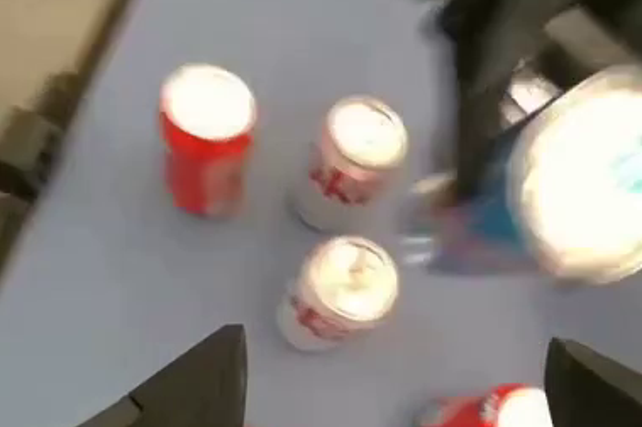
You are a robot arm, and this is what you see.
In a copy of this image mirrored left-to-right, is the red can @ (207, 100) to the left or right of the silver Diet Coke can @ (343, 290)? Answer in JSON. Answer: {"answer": "right"}
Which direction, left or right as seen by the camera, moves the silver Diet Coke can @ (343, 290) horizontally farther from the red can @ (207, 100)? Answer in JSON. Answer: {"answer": "right"}
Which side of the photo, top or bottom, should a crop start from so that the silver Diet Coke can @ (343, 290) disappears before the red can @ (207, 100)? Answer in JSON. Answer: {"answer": "bottom"}
